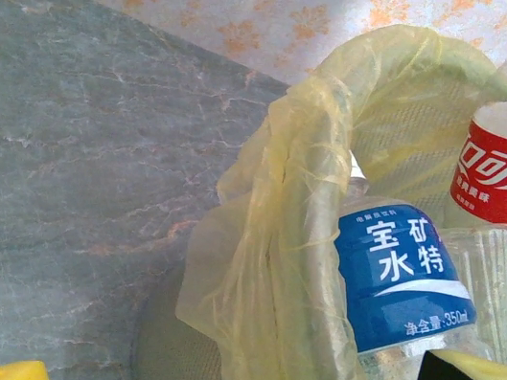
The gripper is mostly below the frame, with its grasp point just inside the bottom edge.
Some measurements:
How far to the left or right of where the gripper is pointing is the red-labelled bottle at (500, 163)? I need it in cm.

right: 13.1

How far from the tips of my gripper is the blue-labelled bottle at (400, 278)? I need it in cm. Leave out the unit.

6.6

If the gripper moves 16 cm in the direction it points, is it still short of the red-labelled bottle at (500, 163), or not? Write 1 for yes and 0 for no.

0

